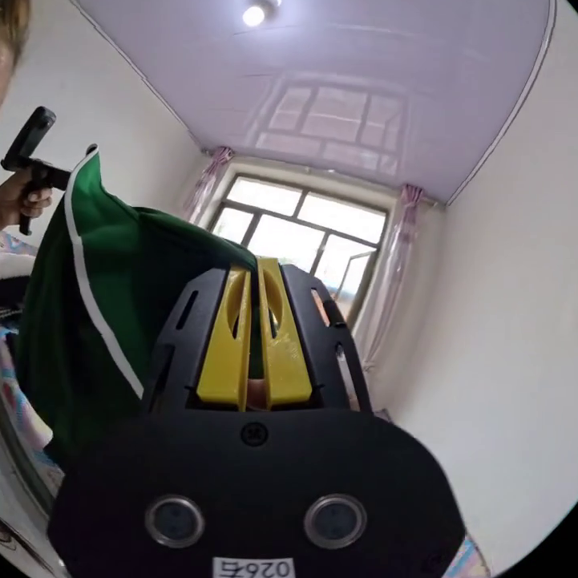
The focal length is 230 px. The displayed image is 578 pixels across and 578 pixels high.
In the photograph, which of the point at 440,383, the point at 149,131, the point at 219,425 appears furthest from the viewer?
the point at 149,131

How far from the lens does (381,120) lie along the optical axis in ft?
4.96

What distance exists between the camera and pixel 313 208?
2.67 m

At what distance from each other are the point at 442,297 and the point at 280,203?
7.008ft

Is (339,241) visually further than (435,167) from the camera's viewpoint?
Yes

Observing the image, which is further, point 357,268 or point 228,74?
point 357,268

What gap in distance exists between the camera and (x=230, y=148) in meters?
2.62

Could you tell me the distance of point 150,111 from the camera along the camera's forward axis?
5.961ft

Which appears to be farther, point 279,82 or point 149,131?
point 149,131

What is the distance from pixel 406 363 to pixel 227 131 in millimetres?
3297

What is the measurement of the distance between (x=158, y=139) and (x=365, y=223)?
108.14 inches

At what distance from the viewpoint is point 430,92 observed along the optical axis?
1.05m

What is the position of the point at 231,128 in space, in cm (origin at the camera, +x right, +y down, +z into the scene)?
(-66.2, -193.1, 223.3)

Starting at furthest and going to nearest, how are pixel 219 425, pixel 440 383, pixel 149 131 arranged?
pixel 149 131 → pixel 440 383 → pixel 219 425

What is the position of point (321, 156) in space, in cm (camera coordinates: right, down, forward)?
(40.5, -147.4, 227.2)

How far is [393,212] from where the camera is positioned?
2294 mm

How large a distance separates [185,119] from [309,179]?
1856mm

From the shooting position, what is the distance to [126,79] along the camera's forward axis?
1.35 metres

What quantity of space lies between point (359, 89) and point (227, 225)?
7.237ft

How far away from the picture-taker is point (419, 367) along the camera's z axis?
1803 millimetres

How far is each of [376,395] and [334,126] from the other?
2.60m

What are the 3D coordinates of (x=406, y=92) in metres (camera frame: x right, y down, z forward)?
(0.930, -1.393, 1.149)

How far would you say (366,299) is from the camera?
228.5cm
